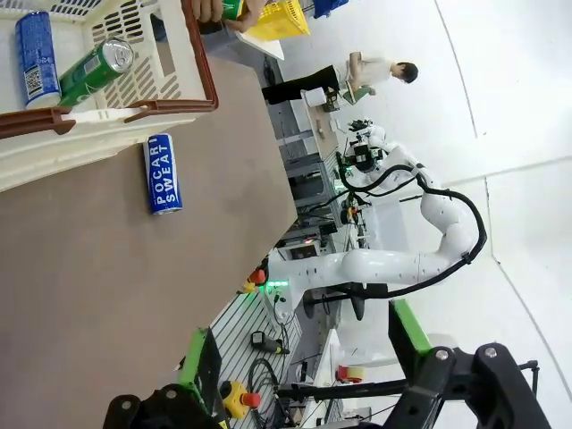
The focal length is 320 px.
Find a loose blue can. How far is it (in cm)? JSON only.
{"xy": [163, 172], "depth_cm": 50.0}
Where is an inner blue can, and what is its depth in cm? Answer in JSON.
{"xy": [36, 54], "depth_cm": 26.8}
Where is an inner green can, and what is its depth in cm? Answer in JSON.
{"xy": [94, 71], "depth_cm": 31.1}
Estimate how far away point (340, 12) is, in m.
3.57
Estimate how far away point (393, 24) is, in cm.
341.2
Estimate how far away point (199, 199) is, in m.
0.65
